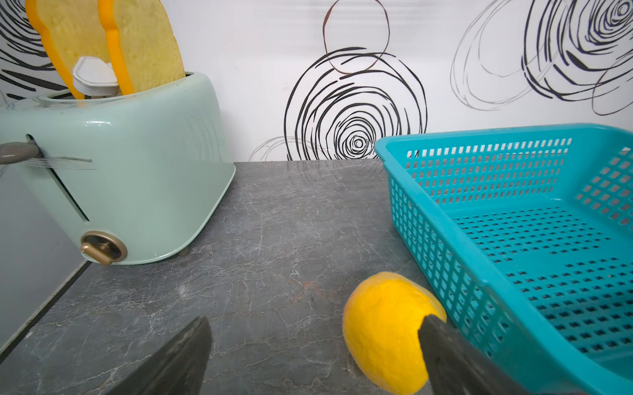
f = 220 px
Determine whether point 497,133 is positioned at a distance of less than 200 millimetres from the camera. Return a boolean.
false
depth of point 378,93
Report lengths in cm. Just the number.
45.6
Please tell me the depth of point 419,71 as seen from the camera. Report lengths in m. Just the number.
0.438
